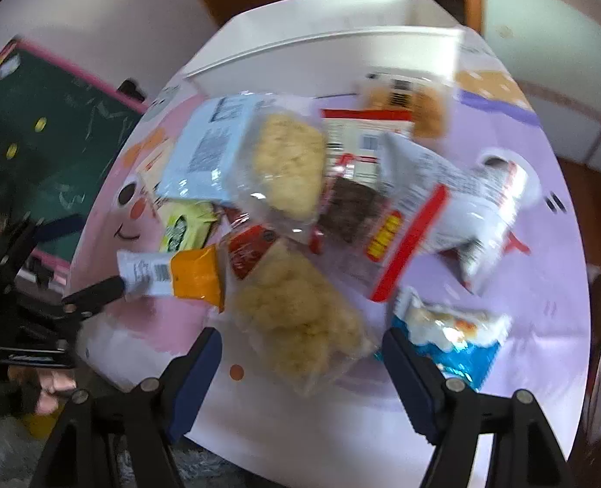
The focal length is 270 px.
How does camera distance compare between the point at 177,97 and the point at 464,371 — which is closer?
the point at 464,371

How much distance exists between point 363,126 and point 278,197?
0.082 meters

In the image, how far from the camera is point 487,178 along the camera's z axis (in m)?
0.119

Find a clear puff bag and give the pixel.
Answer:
[301,318]

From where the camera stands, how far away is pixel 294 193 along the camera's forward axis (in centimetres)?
17.4

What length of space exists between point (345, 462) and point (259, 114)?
0.984 feet

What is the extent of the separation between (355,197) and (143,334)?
9.14 inches

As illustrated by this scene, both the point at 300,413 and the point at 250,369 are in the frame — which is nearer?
the point at 300,413

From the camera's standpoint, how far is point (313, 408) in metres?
0.154

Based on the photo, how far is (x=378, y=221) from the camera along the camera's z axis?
14.8 centimetres

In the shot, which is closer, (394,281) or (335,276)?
(394,281)

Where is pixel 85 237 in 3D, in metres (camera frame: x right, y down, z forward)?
(-0.360, -0.017, 0.335)

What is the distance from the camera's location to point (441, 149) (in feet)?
0.570

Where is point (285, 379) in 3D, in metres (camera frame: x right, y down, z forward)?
(-0.010, 0.086, 0.153)

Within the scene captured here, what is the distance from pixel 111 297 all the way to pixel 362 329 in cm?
16.7

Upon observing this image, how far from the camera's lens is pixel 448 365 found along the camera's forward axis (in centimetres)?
12.6

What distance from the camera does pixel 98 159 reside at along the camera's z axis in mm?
524

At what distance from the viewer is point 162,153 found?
241 mm
